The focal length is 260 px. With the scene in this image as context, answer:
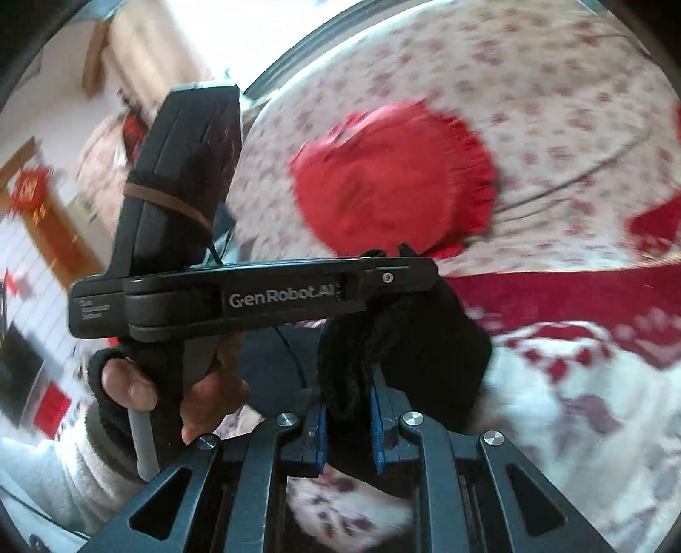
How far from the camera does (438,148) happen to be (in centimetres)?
34.8

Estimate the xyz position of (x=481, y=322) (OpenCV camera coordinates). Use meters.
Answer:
(0.153, 0.023, 0.260)

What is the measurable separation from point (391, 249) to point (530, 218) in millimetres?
279

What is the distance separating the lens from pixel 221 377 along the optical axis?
0.364 feet

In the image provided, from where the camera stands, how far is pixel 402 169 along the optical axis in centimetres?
39.1

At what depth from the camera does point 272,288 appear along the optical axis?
7.5cm

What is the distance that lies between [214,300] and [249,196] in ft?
3.08

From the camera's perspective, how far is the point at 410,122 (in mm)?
341

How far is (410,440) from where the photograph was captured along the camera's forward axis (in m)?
0.07

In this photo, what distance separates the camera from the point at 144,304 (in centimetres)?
6.0

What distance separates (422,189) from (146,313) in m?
0.43

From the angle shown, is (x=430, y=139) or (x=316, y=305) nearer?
(x=316, y=305)

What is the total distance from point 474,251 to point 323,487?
44.3cm

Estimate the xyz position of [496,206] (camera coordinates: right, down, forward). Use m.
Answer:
(0.280, -0.173, 0.395)

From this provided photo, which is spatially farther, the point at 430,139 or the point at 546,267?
the point at 430,139

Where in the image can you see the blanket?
(574,403)

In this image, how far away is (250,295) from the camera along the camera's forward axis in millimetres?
72

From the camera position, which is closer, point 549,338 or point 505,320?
point 549,338
